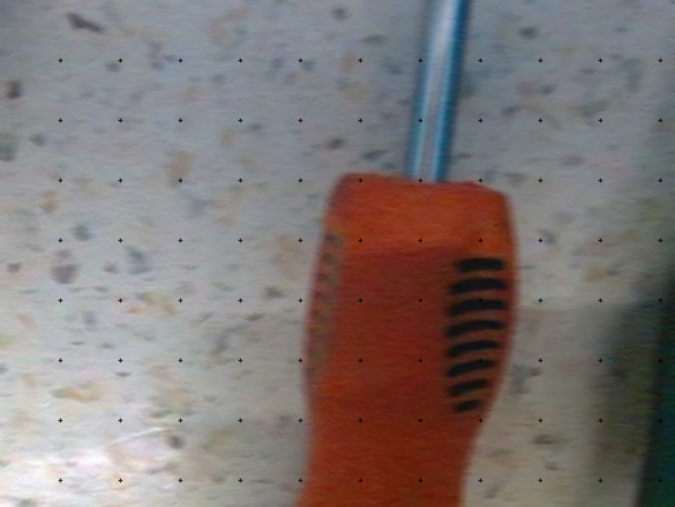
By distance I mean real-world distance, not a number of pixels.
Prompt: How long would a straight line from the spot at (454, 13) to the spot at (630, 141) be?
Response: 2.5 cm

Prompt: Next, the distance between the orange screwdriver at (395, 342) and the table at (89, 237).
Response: 4.4 cm

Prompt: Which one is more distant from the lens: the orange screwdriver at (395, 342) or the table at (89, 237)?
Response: the table

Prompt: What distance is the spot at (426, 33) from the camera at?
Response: 8.0 cm

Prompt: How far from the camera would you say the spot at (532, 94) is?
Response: 8.0 cm

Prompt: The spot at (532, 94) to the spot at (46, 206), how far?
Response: 6.1 cm

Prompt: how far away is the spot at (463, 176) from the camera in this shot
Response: 8.3 cm

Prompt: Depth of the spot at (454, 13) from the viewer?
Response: 7.9 cm

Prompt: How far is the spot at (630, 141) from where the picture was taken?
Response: 8.1 cm

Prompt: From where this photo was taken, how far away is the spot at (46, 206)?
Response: 8.8 cm

